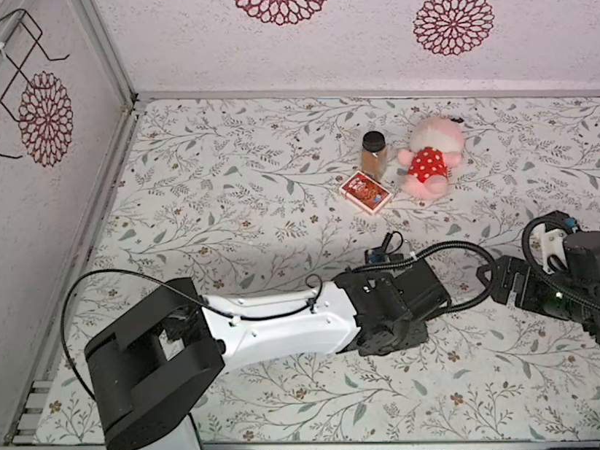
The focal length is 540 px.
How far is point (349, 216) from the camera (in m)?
1.035
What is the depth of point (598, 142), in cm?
115.2
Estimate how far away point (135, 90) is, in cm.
127.2
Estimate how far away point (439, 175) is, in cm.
101.9
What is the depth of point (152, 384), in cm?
44.2
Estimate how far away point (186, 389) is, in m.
0.435
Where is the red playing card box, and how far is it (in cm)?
(370, 195), 104.6 cm
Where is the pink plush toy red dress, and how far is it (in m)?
(437, 144), 1.066 m
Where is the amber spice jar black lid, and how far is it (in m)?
(373, 150), 1.026 m
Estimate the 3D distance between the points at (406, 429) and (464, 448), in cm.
8.6
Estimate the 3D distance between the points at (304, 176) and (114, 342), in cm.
64.2
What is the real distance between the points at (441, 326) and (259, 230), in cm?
37.3
